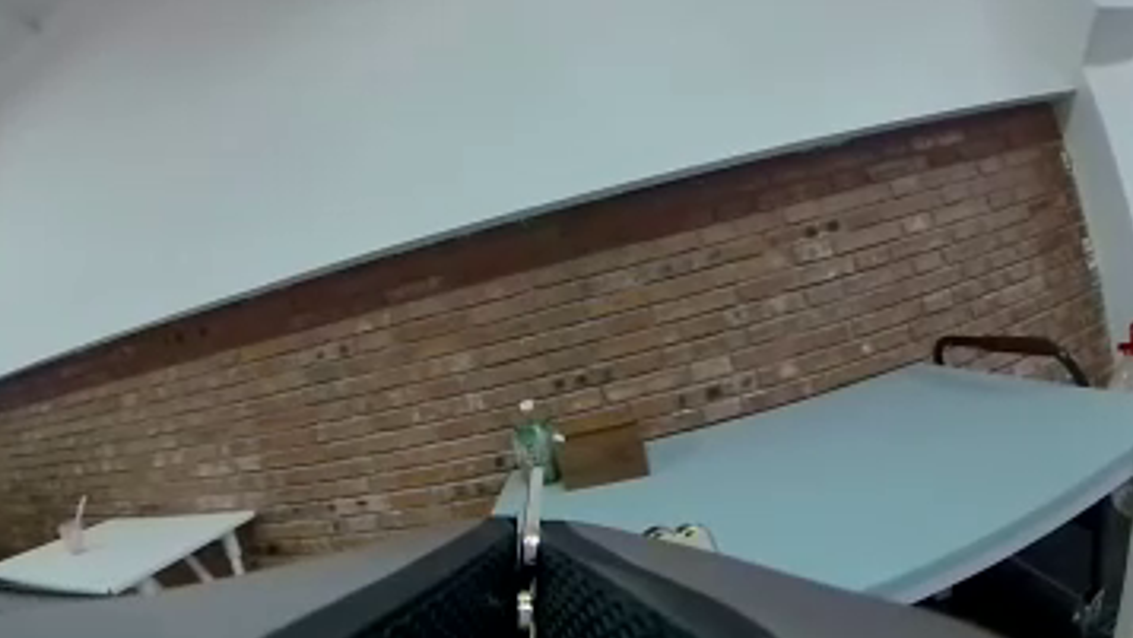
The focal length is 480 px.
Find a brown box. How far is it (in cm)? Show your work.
Position in the image: (601, 449)
Opposite edges: (558, 457), (642, 441)
Span in pixels = sqrt((642 - 558)^2 + (457 - 441)^2) = 86 px
True span ≈ 18.5 cm
Distance = focal length * true span / span in pixels = 480 * 18.5 / 86 = 103.3 cm
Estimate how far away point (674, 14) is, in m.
1.14
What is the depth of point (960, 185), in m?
1.12
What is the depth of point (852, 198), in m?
1.18
